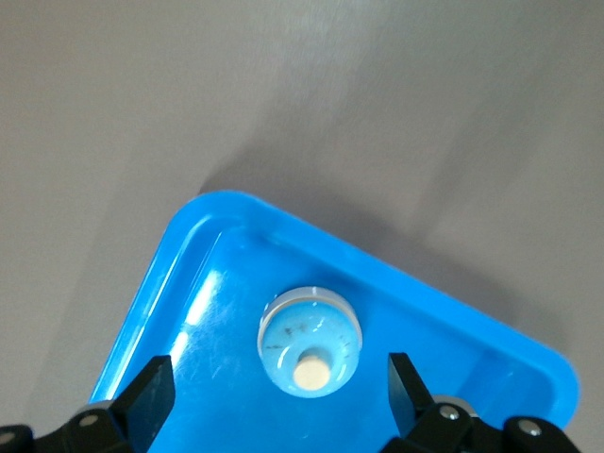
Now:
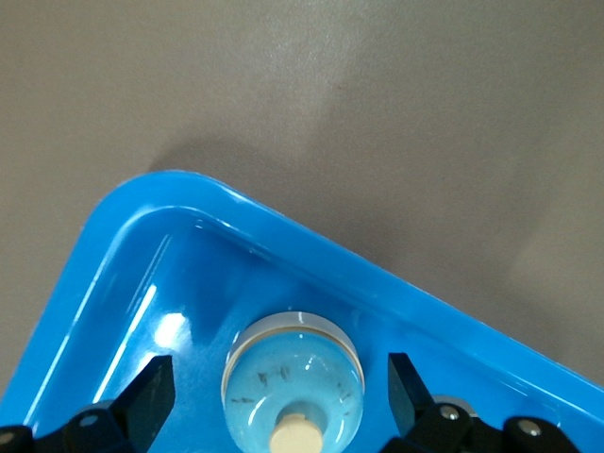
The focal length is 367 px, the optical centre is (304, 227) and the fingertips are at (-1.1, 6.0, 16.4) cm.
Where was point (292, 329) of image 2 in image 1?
[308, 299]
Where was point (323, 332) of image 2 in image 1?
[330, 301]
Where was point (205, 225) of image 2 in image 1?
[245, 224]
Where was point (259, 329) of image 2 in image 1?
[284, 299]
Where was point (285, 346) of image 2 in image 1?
[303, 311]
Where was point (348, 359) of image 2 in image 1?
[349, 319]
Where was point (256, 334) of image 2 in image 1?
[282, 302]
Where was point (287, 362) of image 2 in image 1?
[305, 321]
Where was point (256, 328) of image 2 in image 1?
[282, 298]
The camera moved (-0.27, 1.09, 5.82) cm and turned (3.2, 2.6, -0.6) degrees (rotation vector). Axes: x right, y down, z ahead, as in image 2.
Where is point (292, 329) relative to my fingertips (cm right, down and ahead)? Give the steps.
Match in image 1: (308, 299)
Lens distortion: small
Corrected for the turn = (308, 299) rotated by (-3.2, -2.6, 0.6) degrees = (290, 321)
Disparity in y = 321 − 329 = -8 px, too small to triangulate
Depth by eye ≈ 15.4 cm
Right of the camera = (x − centre x) × depth ÷ focal length = (292 − 304) × 15.4 ÷ 367 = -0.5 cm
Down from the camera = (y − centre y) × depth ÷ focal length = (329 − 227) × 15.4 ÷ 367 = 4.3 cm
Offset = (right, down, depth) − fingertips = (-0.5, 4.3, 15.4) − (-1.1, 6.0, 16.4) = (0.6, -1.7, -1.0) cm
Between the fingers? maybe
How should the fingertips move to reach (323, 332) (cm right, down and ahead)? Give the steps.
Match in image 1: (330, 301)
Lens distortion: small
Corrected for the turn = (330, 301) rotated by (-3.2, -2.6, 0.6) degrees = (313, 323)
Disparity in x = 313 − 323 = -10 px
Pixels from centre = 313 − 304 = 9 px
Depth = (focal length × move right − pixels from centre × move ahead) ÷ disparity = (367 × (-0.27) − 9 × 5.82) ÷ (-10) = (-99.09 − 52.38) ÷ (-10) = -151.47 ÷ (-10) = 15.1 cm
Right of the camera = (x − centre x) × depth ÷ focal length = (323 − 304) × 15.1 ÷ 367 = 0.8 cm
Down from the camera = (y − centre y) × depth ÷ focal length = (332 − 227) × 15.1 ÷ 367 = 4.3 cm
Offset = (right, down, depth) − fingertips = (0.8, 4.3, 15.1) − (-1.1, 6.0, 16.4) = (1.9, -1.7, -1.3) cm
Between the fingers? maybe
